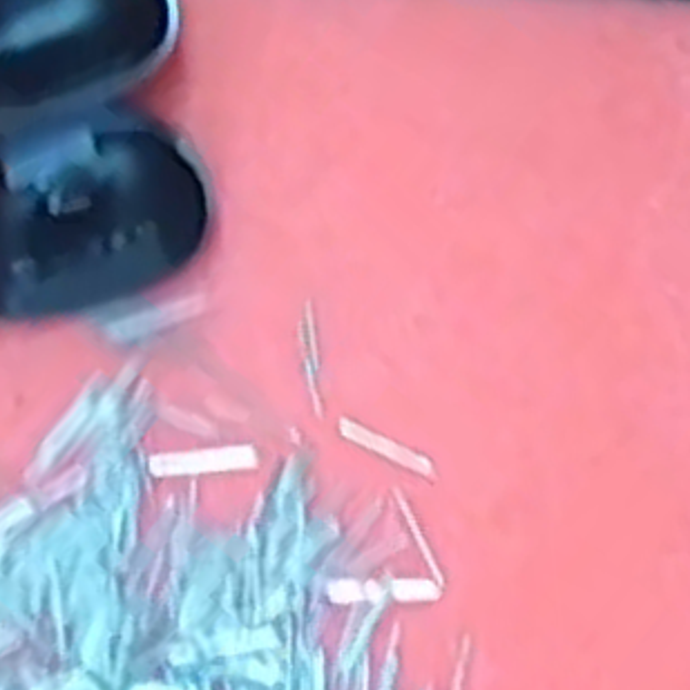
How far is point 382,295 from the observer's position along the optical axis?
35.6 centimetres

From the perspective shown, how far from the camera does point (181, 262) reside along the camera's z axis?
0.361 metres

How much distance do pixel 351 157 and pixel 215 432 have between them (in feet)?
0.227

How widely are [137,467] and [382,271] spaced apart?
66 millimetres

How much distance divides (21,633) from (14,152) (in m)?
0.096

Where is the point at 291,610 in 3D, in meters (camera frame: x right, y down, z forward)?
(-0.010, 0.053, 0.331)

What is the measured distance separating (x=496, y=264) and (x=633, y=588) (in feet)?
0.248

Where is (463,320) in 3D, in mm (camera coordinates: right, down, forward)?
(25, -5, 353)

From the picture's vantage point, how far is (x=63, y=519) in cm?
34.1

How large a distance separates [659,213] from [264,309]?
8.9 cm

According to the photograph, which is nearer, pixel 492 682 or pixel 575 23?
pixel 492 682

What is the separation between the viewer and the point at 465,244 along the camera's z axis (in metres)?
0.359

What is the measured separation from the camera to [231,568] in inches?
13.18

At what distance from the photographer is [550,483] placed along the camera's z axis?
340 mm

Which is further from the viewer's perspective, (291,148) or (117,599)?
(291,148)

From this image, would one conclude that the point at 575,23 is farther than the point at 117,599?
Yes

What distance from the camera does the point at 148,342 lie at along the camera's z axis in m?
0.355

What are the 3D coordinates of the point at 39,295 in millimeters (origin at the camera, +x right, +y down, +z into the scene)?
(-64, -10, 356)

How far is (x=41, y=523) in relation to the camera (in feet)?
1.121

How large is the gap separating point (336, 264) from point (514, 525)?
6.9 centimetres

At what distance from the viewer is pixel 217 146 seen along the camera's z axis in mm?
372
